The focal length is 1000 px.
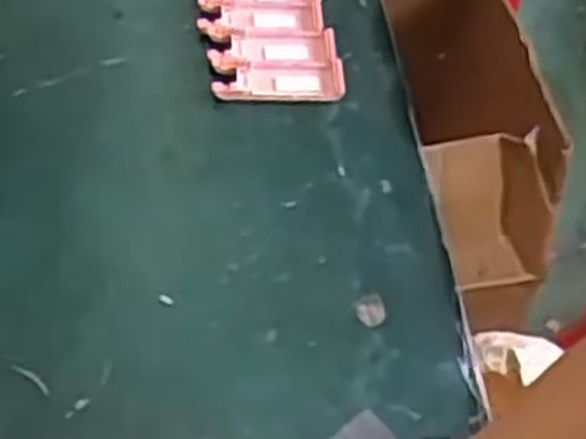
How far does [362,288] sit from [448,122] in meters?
0.960

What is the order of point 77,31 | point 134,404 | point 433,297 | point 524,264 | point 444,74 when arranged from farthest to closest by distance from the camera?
point 444,74 → point 524,264 → point 77,31 → point 433,297 → point 134,404

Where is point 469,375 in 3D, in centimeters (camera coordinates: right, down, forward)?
(11.3, 10.0, 64.9)

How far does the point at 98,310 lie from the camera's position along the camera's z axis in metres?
0.659

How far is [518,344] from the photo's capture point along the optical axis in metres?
0.883

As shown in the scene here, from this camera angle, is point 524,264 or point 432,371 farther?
point 524,264

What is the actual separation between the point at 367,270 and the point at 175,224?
5.46 inches

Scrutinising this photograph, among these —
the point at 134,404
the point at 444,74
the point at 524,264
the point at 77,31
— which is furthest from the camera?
the point at 444,74

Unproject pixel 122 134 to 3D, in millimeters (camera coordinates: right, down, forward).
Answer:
(-130, -65, 753)

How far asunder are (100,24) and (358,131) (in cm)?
23.6

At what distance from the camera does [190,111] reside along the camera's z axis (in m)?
0.777

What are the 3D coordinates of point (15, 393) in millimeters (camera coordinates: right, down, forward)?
(-172, 108, 619)

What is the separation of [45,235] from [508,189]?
1.983ft

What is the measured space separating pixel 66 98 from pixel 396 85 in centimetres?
26.5

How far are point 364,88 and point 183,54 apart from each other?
0.150 metres

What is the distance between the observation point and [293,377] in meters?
0.636

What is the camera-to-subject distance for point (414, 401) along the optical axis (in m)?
0.635

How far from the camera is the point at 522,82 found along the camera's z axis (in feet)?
5.234

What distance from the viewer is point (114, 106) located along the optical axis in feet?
2.525

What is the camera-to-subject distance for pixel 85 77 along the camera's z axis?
0.783m

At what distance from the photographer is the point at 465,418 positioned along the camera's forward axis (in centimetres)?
63.1

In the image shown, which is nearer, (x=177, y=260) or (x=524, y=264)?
(x=177, y=260)

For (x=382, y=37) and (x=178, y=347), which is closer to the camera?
(x=178, y=347)
